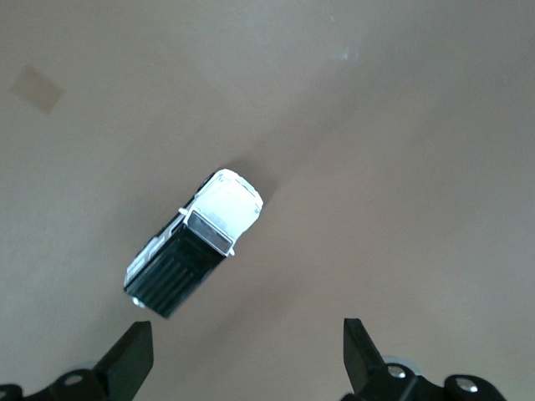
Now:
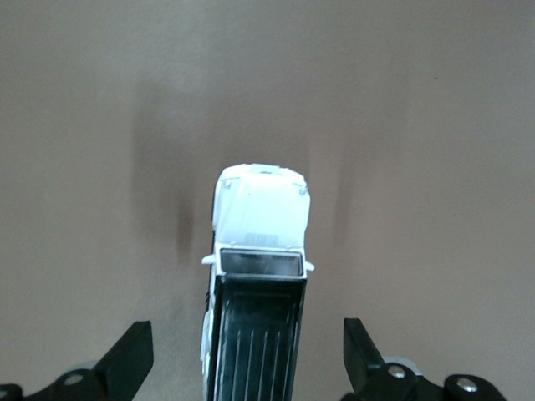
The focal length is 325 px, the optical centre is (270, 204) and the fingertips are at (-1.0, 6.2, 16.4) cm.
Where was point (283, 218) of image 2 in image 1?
[236, 217]
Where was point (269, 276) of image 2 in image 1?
[209, 242]
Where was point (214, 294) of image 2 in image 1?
[172, 231]
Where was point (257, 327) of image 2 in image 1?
[183, 263]
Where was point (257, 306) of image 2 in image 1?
[192, 252]
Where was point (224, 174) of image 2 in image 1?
[222, 171]
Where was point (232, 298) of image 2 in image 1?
[182, 240]
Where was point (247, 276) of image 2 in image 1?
[198, 234]
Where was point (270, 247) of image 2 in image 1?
[219, 227]
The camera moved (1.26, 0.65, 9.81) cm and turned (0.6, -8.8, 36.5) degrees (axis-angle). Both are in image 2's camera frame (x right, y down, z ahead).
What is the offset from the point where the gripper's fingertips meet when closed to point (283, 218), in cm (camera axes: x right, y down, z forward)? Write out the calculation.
In image 1: (236, 217)
Lens distortion: small, but the parallax is too slight for a reliable depth
Estimated depth ≈ 16.8 cm
Right of the camera = (x − centre x) × depth / focal length = (283 − 270) × 16.8 / 325 = 0.7 cm
Down from the camera = (y − centre y) × depth / focal length = (218 − 204) × 16.8 / 325 = 0.7 cm
From the fingertips = (right, down, depth) − fingertips = (0.7, 0.7, 16.8) − (-1.0, 6.2, 16.4) = (1.7, -5.5, 0.4) cm
Between the fingers? no
